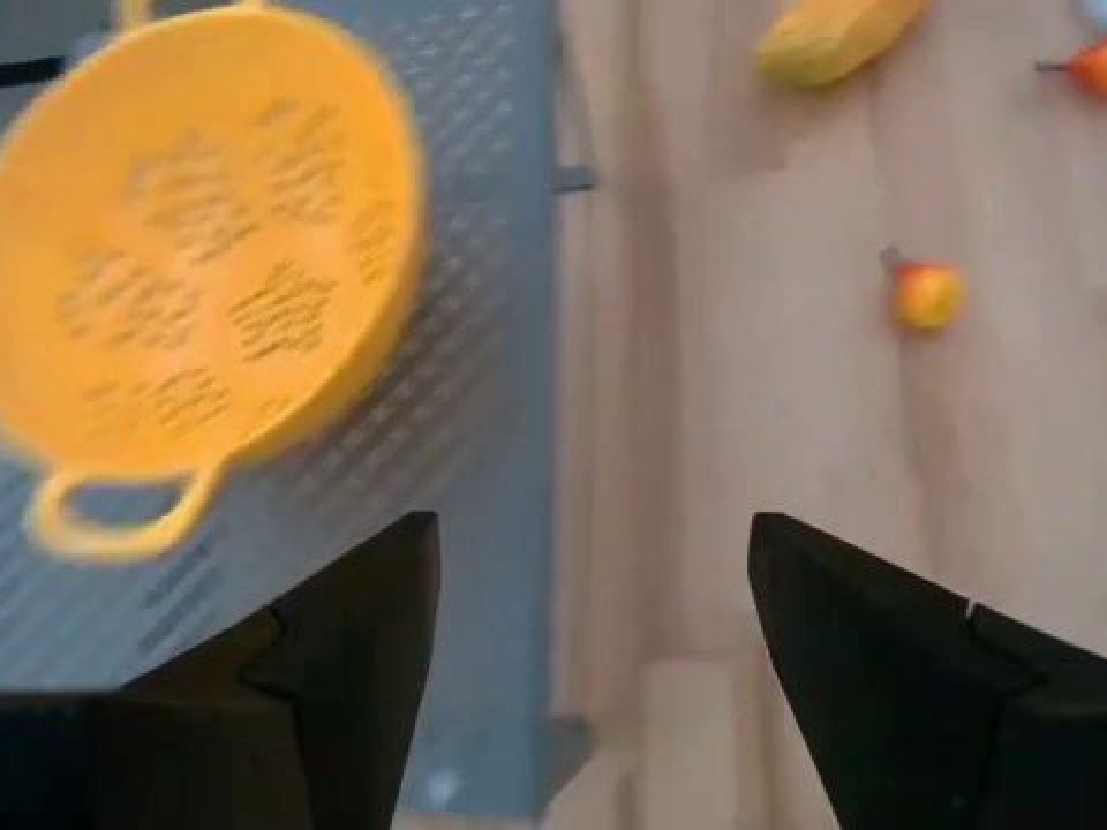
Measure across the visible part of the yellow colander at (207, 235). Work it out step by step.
True size ≈ 14.9 cm
Edge pixels: (13, 454), (370, 52)
Size in the image = √((370 - 13)² + (454 - 52)²) = 538 px
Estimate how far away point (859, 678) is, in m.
0.078
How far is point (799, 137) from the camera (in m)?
0.420
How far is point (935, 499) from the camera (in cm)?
35.4
